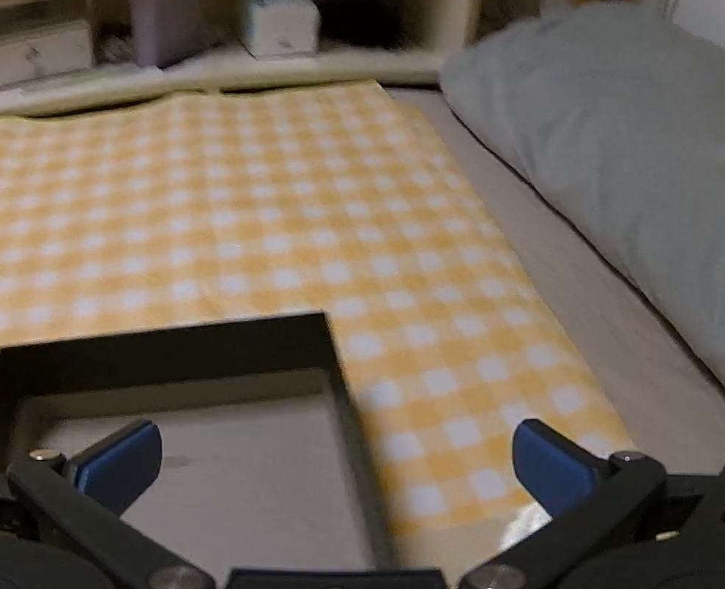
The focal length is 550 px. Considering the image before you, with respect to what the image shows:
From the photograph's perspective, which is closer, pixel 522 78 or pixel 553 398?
pixel 553 398

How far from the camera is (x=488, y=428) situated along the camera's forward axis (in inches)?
12.33

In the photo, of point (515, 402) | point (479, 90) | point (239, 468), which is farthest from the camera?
point (479, 90)

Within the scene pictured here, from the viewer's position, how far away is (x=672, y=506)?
7.7 cm

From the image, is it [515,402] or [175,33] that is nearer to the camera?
[515,402]

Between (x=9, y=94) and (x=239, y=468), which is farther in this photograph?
(x=9, y=94)

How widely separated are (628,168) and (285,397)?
333 millimetres

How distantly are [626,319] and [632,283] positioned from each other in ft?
0.158

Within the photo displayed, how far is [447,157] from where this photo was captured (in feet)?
1.769

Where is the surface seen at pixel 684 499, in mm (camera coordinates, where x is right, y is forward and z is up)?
(55, 76, -35)

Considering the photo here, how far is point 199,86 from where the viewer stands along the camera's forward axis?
60.7cm

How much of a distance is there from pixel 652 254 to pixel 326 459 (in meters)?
0.289

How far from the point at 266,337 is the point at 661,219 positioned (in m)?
0.314

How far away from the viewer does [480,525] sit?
0.264 m

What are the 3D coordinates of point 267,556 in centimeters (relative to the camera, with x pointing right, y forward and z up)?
(-4.6, 24.3, -12.9)

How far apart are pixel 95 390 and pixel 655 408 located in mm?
359

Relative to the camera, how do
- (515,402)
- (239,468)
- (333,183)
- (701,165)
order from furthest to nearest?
(333,183)
(701,165)
(515,402)
(239,468)

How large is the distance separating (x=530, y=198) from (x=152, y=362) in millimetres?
382

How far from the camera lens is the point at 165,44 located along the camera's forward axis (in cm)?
62.3

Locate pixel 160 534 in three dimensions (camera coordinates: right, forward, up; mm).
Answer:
(-102, 245, -123)

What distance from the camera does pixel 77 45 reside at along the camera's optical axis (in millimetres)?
597

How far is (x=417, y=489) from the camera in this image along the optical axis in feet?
0.918

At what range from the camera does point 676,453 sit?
303 mm
